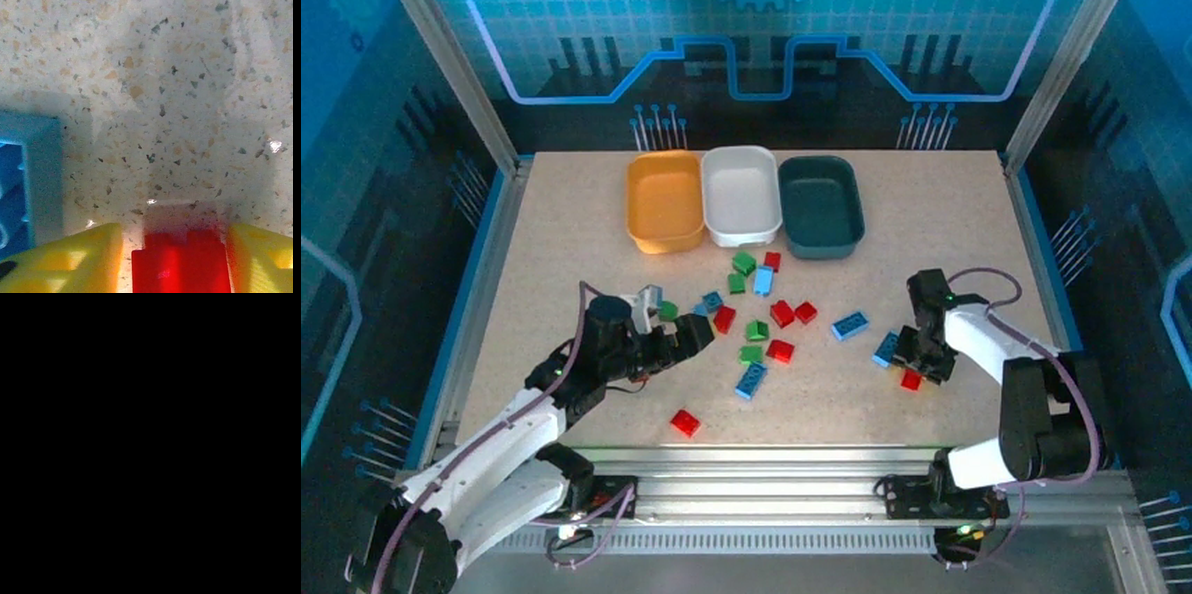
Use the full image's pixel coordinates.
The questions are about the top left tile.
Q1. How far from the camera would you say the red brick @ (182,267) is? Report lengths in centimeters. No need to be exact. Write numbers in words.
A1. eight centimetres

